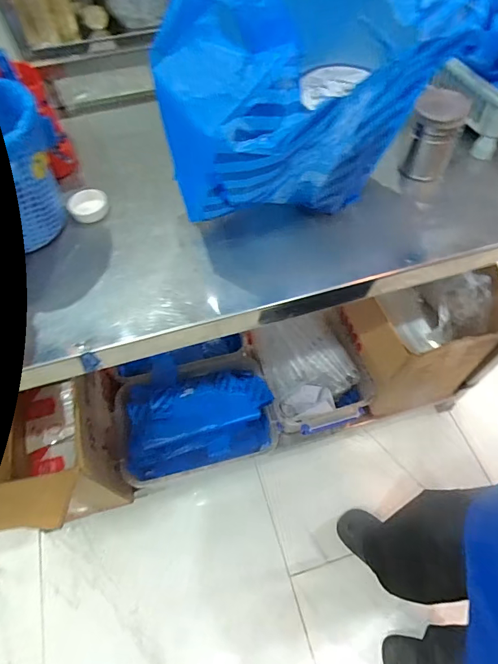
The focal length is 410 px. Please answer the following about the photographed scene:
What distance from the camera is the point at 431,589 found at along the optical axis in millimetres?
802

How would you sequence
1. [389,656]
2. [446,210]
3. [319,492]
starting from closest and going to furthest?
[446,210], [389,656], [319,492]

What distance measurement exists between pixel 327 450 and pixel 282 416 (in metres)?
0.26

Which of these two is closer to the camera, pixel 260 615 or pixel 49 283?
pixel 49 283

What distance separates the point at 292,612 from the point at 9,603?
674 mm

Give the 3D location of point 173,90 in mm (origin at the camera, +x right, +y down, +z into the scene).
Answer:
(-67, -215, 363)

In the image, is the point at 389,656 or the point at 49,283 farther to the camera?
the point at 389,656

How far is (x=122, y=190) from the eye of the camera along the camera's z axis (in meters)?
0.57

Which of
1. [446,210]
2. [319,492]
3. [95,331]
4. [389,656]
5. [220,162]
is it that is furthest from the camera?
[319,492]

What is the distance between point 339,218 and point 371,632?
0.92 meters

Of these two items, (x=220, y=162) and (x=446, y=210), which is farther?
(x=446, y=210)

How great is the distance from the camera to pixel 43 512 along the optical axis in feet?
2.03

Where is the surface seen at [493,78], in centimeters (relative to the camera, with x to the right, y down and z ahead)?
(33.2, -34.5, 55.4)

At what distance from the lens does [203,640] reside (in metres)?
0.93

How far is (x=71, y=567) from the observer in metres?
1.01

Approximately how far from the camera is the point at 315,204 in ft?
1.73

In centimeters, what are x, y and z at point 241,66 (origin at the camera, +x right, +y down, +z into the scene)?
(-0.6, -21.8, 33.4)

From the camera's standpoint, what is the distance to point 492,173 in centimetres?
58.4

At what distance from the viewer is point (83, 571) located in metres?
1.00

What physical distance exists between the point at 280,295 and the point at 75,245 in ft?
0.92

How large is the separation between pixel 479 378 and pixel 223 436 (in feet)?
2.09

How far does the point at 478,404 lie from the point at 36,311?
1.02 m

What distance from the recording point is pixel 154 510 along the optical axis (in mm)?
1091
